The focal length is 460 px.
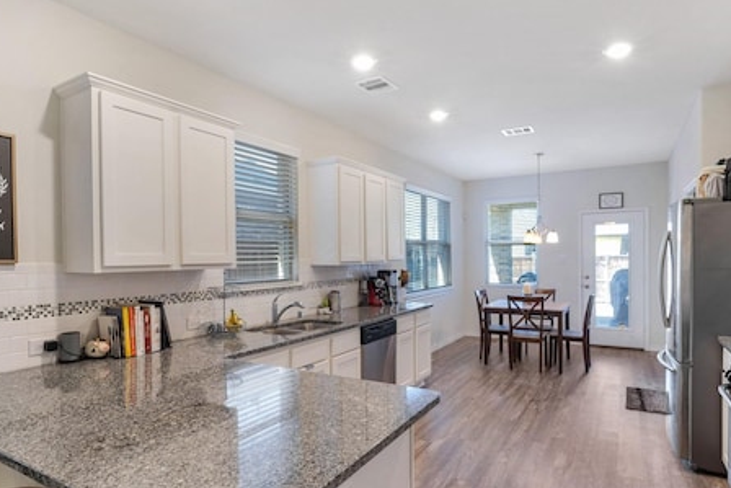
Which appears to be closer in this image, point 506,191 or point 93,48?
point 93,48

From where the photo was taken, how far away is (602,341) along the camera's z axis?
7132 millimetres

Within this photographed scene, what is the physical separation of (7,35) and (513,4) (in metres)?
2.50

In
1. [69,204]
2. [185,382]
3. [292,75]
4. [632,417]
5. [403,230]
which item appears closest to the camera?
[185,382]

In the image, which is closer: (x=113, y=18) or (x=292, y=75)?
(x=113, y=18)

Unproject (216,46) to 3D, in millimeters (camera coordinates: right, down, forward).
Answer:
(-939, -1228, 2911)

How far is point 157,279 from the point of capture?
9.08 feet

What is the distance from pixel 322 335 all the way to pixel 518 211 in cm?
556

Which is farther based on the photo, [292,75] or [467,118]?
[467,118]

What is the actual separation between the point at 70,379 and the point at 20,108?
1.32 metres

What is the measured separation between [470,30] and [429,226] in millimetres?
4279

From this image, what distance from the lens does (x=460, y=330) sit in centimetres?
780

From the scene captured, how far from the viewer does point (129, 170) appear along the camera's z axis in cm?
237

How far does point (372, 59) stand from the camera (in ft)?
10.4

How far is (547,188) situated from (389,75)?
16.2ft

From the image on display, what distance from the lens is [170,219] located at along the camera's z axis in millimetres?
2584

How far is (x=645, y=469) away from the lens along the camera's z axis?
3059 millimetres

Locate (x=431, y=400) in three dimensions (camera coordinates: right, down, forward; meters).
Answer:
(0.23, 0.55, 1.63)

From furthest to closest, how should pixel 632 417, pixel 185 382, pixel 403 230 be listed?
pixel 403 230, pixel 632 417, pixel 185 382

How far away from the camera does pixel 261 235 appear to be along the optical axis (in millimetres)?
3706

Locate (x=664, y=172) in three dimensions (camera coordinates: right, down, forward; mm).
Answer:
(4181, -992, 6817)

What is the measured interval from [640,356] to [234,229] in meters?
5.94

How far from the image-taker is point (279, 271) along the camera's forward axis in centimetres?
385
